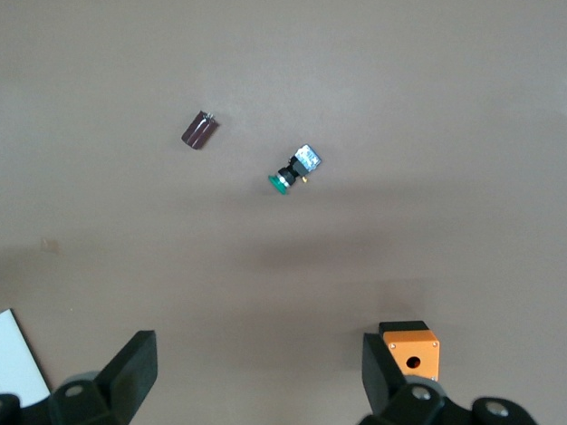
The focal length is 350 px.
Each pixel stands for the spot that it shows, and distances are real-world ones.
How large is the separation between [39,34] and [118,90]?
0.135 meters

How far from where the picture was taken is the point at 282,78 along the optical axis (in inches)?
20.33

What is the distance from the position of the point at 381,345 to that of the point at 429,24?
51.3 centimetres

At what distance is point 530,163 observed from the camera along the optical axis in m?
0.531

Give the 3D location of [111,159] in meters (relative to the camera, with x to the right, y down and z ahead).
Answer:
(-0.268, -0.082, 0.547)

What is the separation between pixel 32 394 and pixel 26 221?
0.314 m

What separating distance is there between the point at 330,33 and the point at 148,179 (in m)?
0.352

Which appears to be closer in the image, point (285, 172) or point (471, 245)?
point (285, 172)

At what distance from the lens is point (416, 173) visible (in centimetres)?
53.9

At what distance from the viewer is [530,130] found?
0.521m

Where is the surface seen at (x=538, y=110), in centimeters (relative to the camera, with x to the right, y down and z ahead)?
(38.1, -15.3, 51.5)

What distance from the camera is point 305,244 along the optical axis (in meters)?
0.566

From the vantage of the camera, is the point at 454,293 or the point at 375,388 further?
the point at 454,293

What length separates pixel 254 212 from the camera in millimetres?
558

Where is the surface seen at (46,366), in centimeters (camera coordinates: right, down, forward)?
(-42.3, 27.6, 62.3)

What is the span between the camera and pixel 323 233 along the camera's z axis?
562 millimetres

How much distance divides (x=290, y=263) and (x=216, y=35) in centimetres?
36.3

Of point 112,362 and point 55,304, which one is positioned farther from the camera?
point 55,304

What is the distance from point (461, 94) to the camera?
514 mm

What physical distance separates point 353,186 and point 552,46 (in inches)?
13.59

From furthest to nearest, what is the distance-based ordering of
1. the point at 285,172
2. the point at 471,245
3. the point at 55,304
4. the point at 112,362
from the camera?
the point at 55,304, the point at 471,245, the point at 285,172, the point at 112,362

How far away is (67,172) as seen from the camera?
0.553 m

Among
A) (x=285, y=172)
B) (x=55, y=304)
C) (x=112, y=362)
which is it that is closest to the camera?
(x=112, y=362)
